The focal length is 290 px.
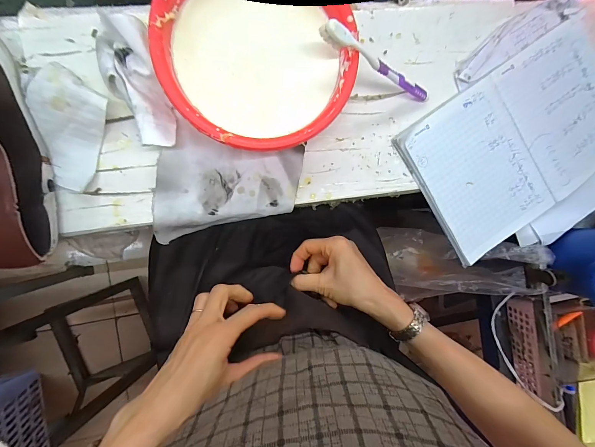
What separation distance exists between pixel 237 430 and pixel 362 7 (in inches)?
17.88

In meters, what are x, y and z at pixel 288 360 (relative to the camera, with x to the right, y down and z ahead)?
(-0.007, 0.111, 0.236)

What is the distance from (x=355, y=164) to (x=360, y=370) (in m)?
0.247

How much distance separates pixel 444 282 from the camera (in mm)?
528

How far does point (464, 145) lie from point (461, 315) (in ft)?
2.626

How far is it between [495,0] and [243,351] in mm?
548

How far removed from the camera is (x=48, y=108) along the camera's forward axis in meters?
0.289

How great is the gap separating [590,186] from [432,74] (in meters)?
0.282

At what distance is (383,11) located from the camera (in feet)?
1.203

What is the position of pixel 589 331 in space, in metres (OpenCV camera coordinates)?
(0.451, 0.167, 0.451)

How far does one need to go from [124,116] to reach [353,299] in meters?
0.332

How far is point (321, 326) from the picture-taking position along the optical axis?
0.304 meters

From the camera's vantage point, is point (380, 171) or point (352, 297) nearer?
point (352, 297)

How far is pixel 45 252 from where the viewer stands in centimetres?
30.3

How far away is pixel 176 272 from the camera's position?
0.412 meters

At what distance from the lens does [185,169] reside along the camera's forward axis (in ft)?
1.094

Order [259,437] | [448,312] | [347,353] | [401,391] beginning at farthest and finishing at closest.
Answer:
[448,312], [347,353], [401,391], [259,437]

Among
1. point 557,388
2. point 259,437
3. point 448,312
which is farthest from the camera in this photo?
point 448,312

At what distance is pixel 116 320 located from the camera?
1.047 meters

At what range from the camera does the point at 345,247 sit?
1.168ft

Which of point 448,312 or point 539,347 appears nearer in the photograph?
point 539,347

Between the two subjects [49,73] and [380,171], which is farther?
[380,171]

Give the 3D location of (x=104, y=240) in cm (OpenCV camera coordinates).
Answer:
(-44.6, 3.9, 67.4)
